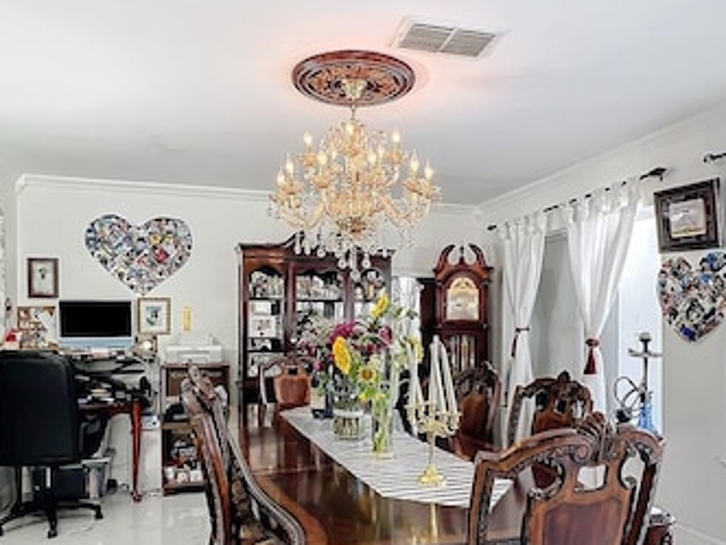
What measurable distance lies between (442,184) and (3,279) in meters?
3.28

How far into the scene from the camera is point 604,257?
13.2 feet

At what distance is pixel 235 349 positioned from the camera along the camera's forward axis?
5233 mm

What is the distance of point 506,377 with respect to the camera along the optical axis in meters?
5.11

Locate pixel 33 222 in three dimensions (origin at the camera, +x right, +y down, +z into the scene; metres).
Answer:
(-2.51, -0.36, 4.88)

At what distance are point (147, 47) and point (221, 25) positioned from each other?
38 centimetres

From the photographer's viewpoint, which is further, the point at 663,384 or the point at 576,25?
the point at 663,384

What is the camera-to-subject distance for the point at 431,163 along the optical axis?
430 centimetres

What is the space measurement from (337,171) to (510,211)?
2.71 metres

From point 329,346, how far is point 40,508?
2.55 meters

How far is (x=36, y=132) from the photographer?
373cm

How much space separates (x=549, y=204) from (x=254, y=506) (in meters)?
3.59

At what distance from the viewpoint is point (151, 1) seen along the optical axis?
2.22 m

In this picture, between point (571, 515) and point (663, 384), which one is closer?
point (571, 515)

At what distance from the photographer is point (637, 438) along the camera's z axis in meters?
1.33

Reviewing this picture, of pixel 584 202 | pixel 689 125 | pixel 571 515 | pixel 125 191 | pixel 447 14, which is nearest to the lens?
pixel 571 515

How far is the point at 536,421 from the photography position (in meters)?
2.52

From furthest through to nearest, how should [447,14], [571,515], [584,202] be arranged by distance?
[584,202] > [447,14] > [571,515]

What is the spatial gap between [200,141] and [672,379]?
3.10m

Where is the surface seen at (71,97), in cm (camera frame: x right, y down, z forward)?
(-141, -83, 315)

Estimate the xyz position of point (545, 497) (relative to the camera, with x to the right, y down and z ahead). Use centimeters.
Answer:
(38, 48, 127)

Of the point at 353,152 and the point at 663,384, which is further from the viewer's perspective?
the point at 663,384

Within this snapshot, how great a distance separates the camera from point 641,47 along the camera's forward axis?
99.7 inches
